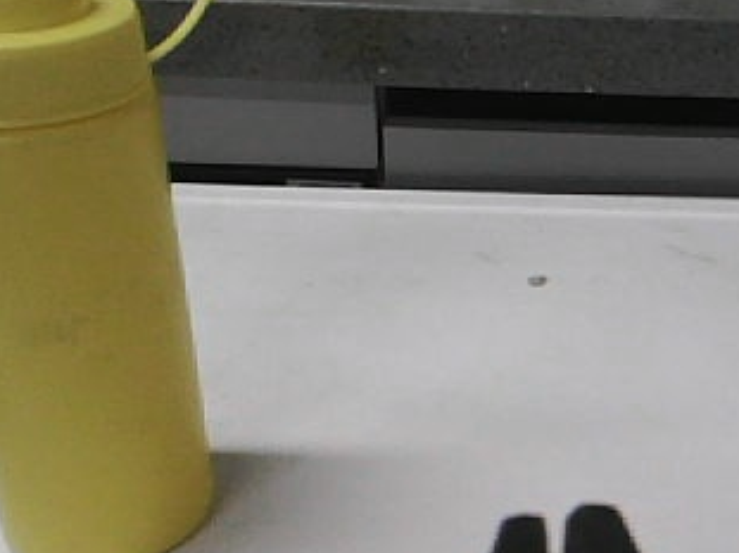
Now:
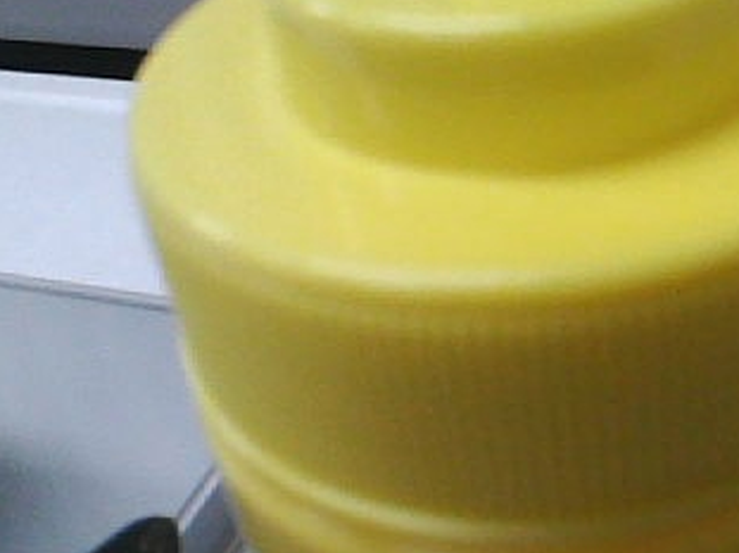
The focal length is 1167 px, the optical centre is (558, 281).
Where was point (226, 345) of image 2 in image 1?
out of view
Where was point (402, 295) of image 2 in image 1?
out of view
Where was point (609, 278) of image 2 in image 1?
[20, 51]
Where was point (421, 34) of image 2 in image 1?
out of view
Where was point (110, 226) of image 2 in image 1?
out of view
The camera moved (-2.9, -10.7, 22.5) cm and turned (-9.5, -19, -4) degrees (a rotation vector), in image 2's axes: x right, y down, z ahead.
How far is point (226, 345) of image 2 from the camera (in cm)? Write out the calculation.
Same point in image 1: out of view, so can't triangulate
Depth by eye: about 7.6 cm
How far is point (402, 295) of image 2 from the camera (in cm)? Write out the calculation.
Same point in image 1: out of view, so can't triangulate
Depth by eye: about 6.6 cm
